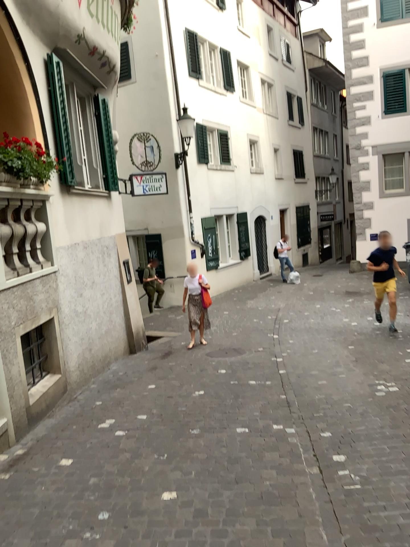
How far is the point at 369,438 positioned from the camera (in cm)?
378

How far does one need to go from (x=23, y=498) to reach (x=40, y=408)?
1.82 m

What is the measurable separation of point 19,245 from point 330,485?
354 centimetres

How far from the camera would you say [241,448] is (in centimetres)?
377

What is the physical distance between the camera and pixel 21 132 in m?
4.98

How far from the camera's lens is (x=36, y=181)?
4641mm

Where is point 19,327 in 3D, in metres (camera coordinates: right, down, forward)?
(-1.81, 0.53, 4.43)

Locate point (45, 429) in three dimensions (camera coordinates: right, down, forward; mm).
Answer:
(-1538, 1505, 4367)

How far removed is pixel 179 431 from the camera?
420 centimetres

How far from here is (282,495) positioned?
299 centimetres

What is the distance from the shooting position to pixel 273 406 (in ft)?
15.6

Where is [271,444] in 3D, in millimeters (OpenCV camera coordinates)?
(546, 1441, 3820)

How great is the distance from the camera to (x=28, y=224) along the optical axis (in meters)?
4.70

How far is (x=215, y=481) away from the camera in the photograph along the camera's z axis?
324cm

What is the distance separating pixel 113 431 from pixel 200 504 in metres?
1.55
